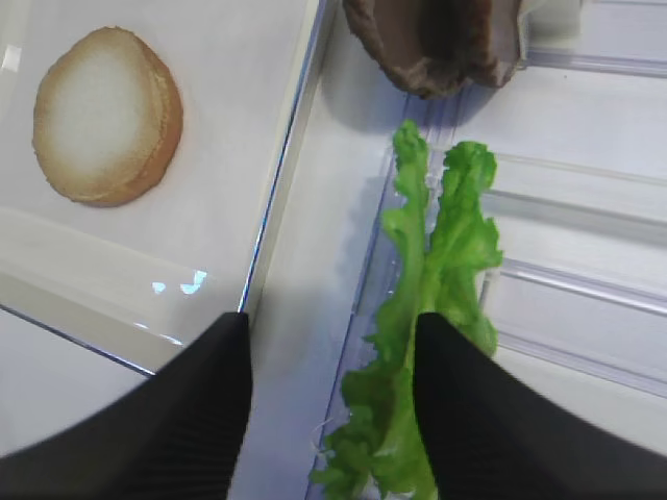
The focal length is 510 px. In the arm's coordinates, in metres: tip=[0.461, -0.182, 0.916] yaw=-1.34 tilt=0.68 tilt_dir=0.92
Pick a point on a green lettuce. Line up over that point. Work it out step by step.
Green lettuce: at (378, 447)
Where the gripper would land: (442, 323)
Gap right in the image ≈ 0.001 m
Gap up in the image ≈ -0.030 m
Image right, in the arm's axes = (cos(yaw), sin(yaw)) = (cos(-1.34), sin(-1.34)) = (0.229, -0.973)
Image up, in the arm's axes = (-sin(yaw), cos(yaw)) = (0.973, 0.229)
Move = gap right × image right + gap up × image up = 0.001 × (0.229, -0.973) + (-0.030) × (0.973, 0.229) = (-0.029, -0.008) m
New position = tip + move = (0.461, -0.182) + (-0.029, -0.008) = (0.432, -0.190) m
Length of the move = √((-0.029)² + (-0.008)²) = 0.030 m
Already lined up (within 0.02 m)? 0.030 ≥ 0.02, so no
